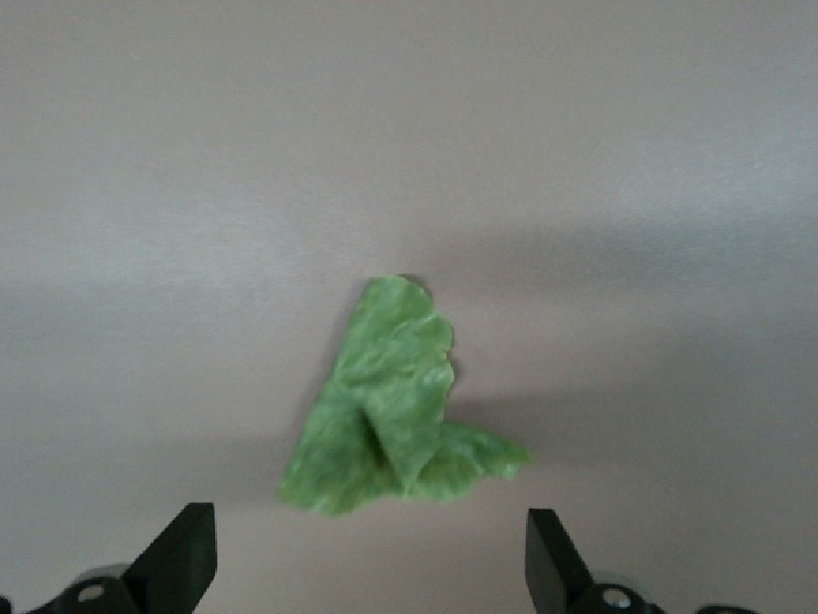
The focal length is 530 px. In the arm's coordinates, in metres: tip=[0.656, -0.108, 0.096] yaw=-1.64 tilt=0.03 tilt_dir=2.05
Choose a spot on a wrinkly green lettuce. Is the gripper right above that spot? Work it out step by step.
Wrinkly green lettuce: at (390, 410)
Going straight down, the gripper lands at: (386, 455)
Error right in the picture ~ 0.003 m
Error up in the picture ~ 0.020 m
Picture right, in the arm's axes = (cos(yaw), sin(yaw)) = (cos(-1.64), sin(-1.64)) = (-0.069, -0.998)
Picture up, in the arm's axes = (-sin(yaw), cos(yaw)) = (0.998, -0.069)
Move = error right * picture right + error up * picture up = 0.003 * (-0.069, -0.998) + 0.020 * (0.998, -0.069) = (0.020, -0.004) m
Target = tip + move = (0.656, -0.108) + (0.020, -0.004) = (0.676, -0.112) m
Length of the move = sqrt(0.020**2 + (-0.004)**2) = 0.02040 m
Lined up (within 0.02 m)? 0.02040 >= 0.02, so no
